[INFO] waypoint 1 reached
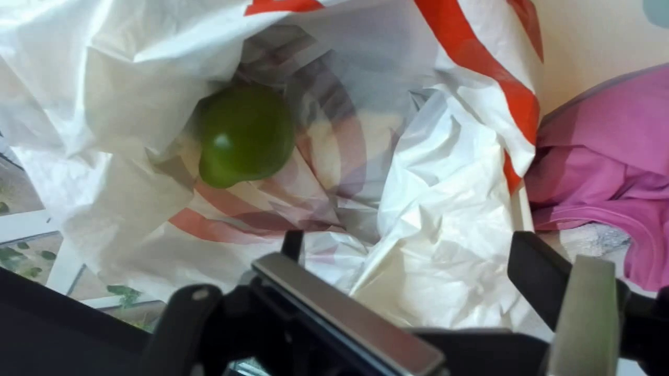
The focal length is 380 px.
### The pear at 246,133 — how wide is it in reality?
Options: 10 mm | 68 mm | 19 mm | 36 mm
68 mm

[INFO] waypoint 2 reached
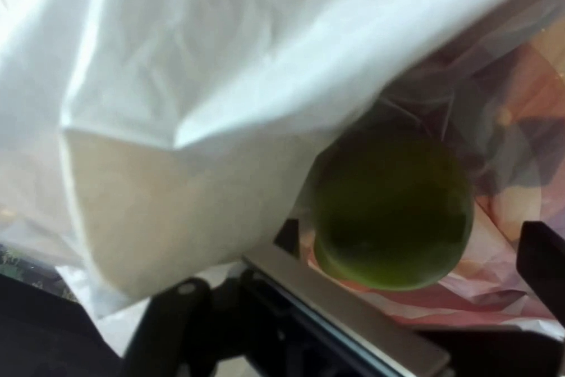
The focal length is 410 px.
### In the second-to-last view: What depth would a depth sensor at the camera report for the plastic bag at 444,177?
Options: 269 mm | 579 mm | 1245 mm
269 mm

